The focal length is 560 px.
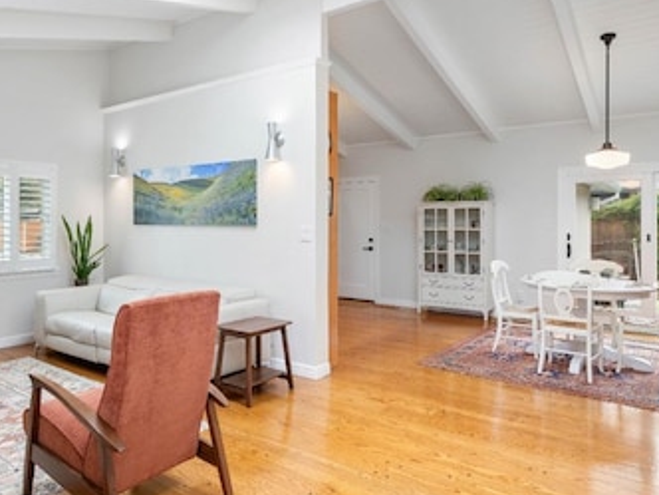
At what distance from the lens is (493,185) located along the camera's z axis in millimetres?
7919

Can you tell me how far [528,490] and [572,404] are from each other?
155 centimetres

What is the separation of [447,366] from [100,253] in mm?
3948

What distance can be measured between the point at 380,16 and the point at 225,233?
2.64 metres

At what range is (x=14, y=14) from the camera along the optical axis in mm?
4454

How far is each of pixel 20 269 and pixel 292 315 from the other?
2.97 meters

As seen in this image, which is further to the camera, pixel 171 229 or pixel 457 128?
pixel 457 128

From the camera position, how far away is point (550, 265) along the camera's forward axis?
757 cm

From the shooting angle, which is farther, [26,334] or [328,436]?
[26,334]

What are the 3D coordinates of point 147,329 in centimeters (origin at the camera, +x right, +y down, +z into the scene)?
(-73, 32, 219)

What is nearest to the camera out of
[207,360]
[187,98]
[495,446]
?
[207,360]

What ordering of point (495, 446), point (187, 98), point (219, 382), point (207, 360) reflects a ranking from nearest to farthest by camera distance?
1. point (207, 360)
2. point (495, 446)
3. point (219, 382)
4. point (187, 98)

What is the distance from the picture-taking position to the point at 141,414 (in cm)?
227

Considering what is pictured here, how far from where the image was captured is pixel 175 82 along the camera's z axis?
5.59 meters

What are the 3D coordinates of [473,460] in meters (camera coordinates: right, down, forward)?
(0.77, 1.17, 3.28)

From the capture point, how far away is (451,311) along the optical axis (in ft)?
26.4

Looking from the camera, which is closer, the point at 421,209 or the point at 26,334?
the point at 26,334

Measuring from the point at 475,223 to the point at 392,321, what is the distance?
5.72ft

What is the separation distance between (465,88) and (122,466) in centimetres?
559

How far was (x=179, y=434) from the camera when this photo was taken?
8.25 feet

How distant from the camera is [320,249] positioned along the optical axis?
4649 millimetres

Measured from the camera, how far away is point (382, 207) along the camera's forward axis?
8837 mm

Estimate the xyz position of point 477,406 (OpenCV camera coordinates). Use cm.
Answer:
(102, 112, 419)
